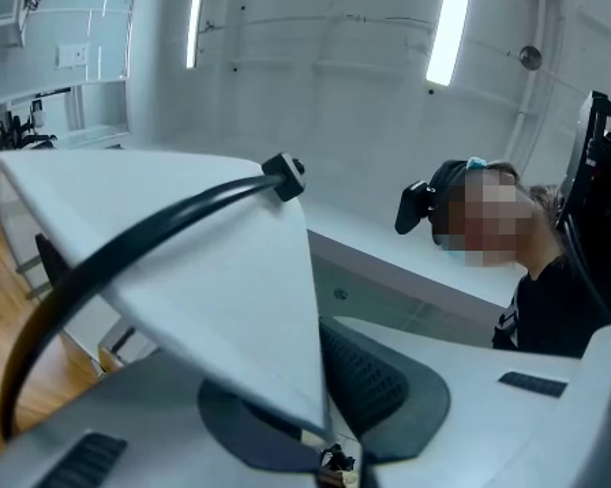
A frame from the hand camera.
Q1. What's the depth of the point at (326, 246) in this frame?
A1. 153.3 cm

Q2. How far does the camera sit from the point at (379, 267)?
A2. 142.5 cm

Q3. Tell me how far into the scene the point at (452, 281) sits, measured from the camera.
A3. 130.1 cm

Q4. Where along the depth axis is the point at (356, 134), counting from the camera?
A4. 232.7 cm

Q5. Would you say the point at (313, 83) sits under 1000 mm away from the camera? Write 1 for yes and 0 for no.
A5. 0

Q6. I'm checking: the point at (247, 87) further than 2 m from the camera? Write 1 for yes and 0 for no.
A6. 1

